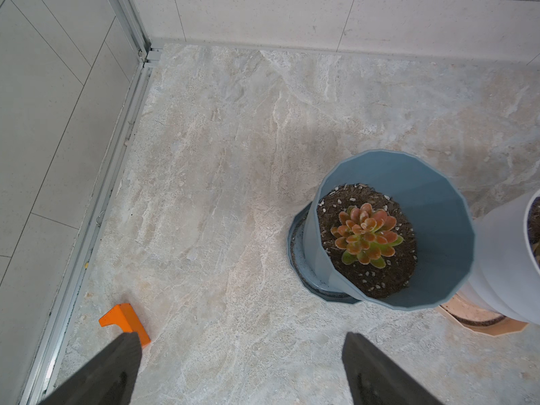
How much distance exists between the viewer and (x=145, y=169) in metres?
0.35

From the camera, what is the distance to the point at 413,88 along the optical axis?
0.44m

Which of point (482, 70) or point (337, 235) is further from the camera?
point (482, 70)

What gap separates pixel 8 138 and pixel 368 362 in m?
0.41

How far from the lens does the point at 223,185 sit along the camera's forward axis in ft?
1.16

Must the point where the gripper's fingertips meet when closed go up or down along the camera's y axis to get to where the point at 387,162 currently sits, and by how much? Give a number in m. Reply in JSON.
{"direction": "up", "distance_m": 0.093}

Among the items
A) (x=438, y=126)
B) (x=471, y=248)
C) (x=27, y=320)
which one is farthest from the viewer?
(x=438, y=126)

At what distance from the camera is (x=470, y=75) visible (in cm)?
45.4

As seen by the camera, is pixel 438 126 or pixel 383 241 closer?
pixel 383 241

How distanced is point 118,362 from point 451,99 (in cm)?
55.1

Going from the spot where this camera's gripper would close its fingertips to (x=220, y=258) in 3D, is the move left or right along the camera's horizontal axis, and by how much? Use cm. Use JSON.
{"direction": "left", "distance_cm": 6.1}

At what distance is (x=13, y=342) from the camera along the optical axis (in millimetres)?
256

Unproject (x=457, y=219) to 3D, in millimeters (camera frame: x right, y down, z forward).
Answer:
(170, 15, 231)

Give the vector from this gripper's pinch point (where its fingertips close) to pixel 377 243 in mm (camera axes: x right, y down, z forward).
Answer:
(120, -14, 154)

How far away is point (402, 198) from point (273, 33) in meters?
0.38

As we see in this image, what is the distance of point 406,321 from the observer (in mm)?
310

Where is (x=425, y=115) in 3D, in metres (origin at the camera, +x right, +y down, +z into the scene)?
(0.253, -0.134, 0.419)

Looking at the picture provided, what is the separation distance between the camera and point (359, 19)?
0.43 m

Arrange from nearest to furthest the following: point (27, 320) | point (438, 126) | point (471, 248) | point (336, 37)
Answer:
point (471, 248), point (27, 320), point (438, 126), point (336, 37)

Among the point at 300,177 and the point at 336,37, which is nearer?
the point at 300,177

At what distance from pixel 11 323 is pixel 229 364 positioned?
29.7 centimetres

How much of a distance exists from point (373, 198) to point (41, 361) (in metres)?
0.50

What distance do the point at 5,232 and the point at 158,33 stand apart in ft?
1.41

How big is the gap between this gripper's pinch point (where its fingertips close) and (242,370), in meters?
0.23

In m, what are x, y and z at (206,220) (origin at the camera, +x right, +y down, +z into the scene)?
(-0.098, 0.026, 0.332)

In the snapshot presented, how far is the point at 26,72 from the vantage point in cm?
25.7

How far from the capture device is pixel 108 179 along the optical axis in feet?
1.20
